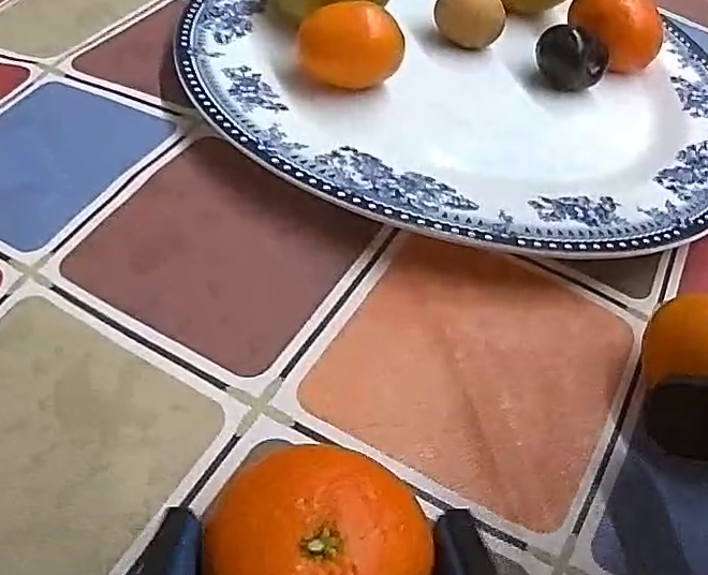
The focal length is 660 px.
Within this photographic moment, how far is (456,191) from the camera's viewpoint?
18.1cm

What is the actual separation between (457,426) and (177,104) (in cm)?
14.3

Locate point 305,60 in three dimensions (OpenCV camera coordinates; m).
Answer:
(-0.015, -0.076, 0.211)

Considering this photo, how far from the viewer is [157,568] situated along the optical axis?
0.296 ft

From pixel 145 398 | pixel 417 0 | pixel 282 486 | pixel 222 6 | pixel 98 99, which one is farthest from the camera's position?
pixel 417 0

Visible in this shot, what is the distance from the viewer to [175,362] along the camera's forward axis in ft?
0.495

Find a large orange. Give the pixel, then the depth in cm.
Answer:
[320,559], 9.3 cm

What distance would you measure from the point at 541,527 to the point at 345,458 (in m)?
0.054

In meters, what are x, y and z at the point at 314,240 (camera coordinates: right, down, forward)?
(-0.011, -0.013, 0.179)

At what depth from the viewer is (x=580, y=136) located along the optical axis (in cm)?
21.7

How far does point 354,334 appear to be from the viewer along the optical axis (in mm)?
160

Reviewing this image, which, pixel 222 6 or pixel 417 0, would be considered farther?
pixel 417 0

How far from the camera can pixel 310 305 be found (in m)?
0.165

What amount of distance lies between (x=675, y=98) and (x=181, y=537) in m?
0.240

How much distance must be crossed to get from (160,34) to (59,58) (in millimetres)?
41

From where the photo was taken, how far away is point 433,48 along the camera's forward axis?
9.59 inches

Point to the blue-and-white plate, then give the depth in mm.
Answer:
(540, 167), 202 mm

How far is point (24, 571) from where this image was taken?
0.115 metres
